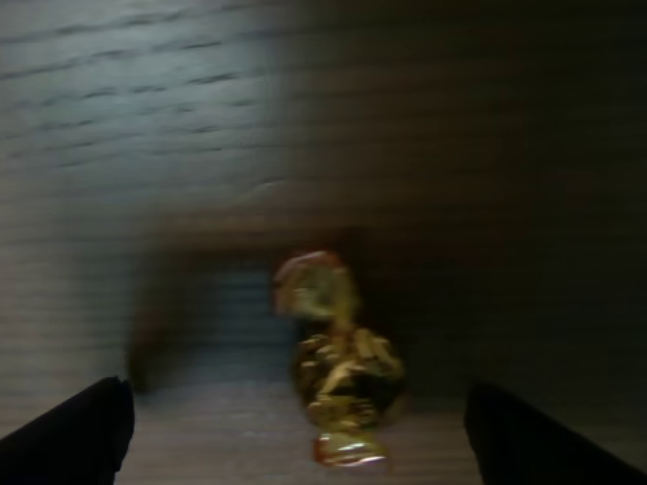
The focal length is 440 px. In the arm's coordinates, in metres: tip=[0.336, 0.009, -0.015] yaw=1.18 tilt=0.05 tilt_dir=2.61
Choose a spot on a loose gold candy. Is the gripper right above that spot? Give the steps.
Loose gold candy: at (334, 367)
Spot straight below the gripper: (306, 382)
Offset right in the picture ≈ 0.005 m
Offset up in the picture ≈ 0.016 m
Picture right, in the arm's axes = (cos(yaw), sin(yaw)) = (cos(1.18), sin(1.18)) = (0.381, 0.925)
Picture up, in the arm's axes = (-sin(yaw), cos(yaw)) = (-0.925, 0.381)
Move = offset right × picture right + offset up × picture up = 0.005 × (0.381, 0.925) + 0.016 × (-0.925, 0.381) = (-0.013, 0.011) m
Goal = tip + move = (0.336, 0.009) + (-0.013, 0.011) = (0.323, 0.020) m
Distance to move = √((-0.013)² + 0.011²) = 0.017 m
Lined up (within 0.02 m)? 0.017 < 0.02, so yes
